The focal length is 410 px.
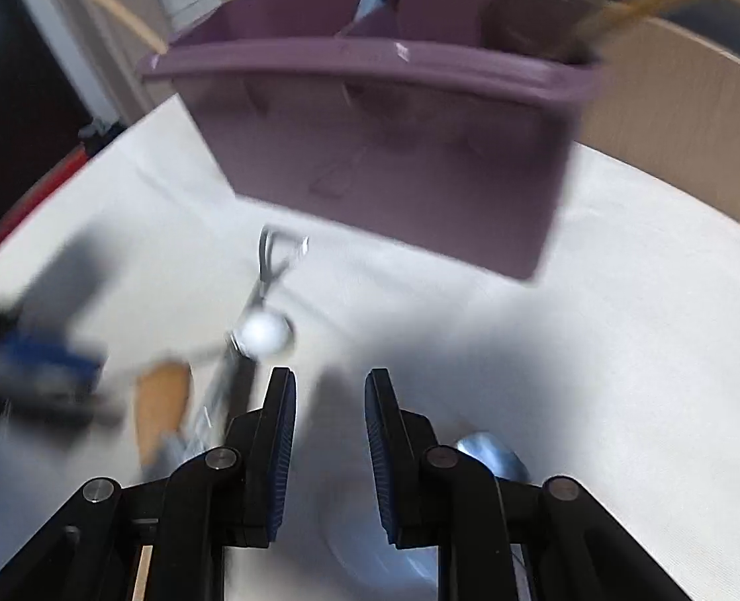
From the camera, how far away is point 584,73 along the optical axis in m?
0.074

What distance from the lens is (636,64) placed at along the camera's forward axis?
0.150 meters

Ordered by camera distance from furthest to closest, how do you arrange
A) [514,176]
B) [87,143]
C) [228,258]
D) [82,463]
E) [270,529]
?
[87,143], [228,258], [82,463], [514,176], [270,529]

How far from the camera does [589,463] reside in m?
0.122

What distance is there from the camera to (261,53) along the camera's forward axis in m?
0.109

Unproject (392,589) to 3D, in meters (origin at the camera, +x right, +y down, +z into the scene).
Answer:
(0.010, 0.095, 0.110)

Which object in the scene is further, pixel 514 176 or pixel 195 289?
pixel 195 289

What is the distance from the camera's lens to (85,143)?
3.945 ft

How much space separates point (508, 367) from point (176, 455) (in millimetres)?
132

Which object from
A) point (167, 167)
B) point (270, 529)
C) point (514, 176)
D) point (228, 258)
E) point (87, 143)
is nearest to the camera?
point (270, 529)

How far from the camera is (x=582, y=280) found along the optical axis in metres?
0.161

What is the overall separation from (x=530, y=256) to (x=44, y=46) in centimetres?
177.7

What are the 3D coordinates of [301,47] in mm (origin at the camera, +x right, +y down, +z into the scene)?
(-19, -74, 102)

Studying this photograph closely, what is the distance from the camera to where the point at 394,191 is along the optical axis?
0.495ft

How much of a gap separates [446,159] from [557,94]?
5.1cm

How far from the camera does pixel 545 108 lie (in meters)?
0.086

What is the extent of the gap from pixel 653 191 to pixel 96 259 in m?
0.331

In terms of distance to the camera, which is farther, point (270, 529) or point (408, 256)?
point (408, 256)

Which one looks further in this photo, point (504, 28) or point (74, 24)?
point (74, 24)

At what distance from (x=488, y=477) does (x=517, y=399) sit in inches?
2.94

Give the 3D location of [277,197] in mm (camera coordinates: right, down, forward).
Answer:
(-46, -52, 198)

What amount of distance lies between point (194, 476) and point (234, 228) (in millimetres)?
162

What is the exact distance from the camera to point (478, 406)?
0.141 m
